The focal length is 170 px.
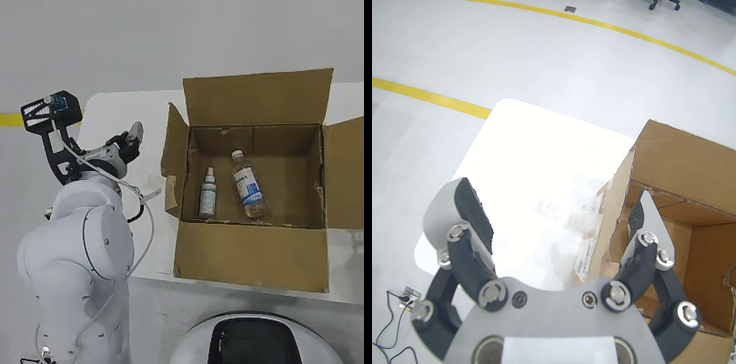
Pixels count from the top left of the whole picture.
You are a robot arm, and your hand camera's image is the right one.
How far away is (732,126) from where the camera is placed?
1306 millimetres

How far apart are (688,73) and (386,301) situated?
9.649 ft

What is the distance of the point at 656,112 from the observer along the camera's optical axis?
131.8 centimetres

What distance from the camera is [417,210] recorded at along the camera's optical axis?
1052mm

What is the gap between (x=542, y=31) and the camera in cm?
157.6

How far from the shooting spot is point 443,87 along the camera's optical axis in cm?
135.8

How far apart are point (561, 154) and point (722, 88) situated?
2021 mm

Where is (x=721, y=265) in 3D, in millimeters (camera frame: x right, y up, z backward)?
(375, -187, -330)

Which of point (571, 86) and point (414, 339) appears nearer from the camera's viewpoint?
point (414, 339)

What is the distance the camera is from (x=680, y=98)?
137.0cm

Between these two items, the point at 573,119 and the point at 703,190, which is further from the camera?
the point at 573,119

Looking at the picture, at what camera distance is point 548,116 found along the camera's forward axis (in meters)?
0.57

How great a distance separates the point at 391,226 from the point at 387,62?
161.2cm

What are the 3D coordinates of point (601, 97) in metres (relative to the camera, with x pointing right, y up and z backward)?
(0.395, 0.704, -1.348)

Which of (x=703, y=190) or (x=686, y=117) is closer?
(x=703, y=190)

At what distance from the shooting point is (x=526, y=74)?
1.41 m

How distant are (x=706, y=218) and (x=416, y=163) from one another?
157.2 centimetres
